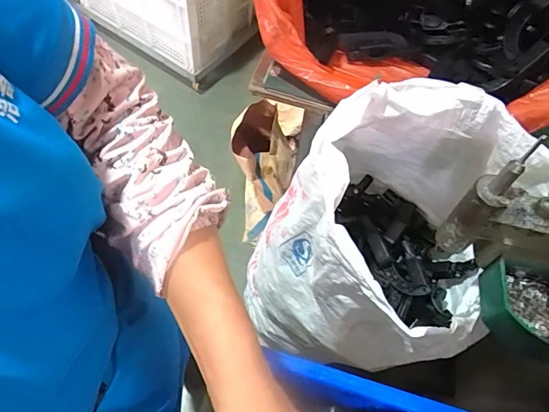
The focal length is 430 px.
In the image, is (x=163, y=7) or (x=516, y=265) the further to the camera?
(x=163, y=7)

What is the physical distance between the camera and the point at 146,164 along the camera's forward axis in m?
0.286

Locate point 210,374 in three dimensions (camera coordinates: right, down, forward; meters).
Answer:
(-0.038, 0.102, 0.259)

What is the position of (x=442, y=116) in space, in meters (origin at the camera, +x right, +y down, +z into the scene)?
(0.229, -0.121, 0.592)

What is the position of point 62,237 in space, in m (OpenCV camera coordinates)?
(-0.113, 0.017, 0.228)

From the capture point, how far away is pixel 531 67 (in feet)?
2.055

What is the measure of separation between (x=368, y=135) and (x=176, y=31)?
1.000 meters

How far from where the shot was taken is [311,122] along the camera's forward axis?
0.806 m

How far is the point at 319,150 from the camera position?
57.5 cm

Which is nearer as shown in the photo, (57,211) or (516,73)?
(57,211)

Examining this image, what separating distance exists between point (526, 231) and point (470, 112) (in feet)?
0.733

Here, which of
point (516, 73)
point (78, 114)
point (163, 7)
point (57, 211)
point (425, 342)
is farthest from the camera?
point (163, 7)

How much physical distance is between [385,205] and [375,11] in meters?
0.353

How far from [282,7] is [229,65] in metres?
1.031

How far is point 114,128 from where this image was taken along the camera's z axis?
0.285 metres

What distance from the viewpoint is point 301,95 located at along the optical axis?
71.8 centimetres

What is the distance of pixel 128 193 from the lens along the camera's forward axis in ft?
0.940

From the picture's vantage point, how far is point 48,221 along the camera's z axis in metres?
0.216

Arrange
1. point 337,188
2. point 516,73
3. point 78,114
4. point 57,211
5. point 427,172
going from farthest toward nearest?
point 427,172 > point 516,73 > point 337,188 > point 78,114 > point 57,211

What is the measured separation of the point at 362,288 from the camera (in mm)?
464

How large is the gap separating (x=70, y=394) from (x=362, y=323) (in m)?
0.381

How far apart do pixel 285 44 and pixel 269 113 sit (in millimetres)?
532

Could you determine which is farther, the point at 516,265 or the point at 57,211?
the point at 516,265
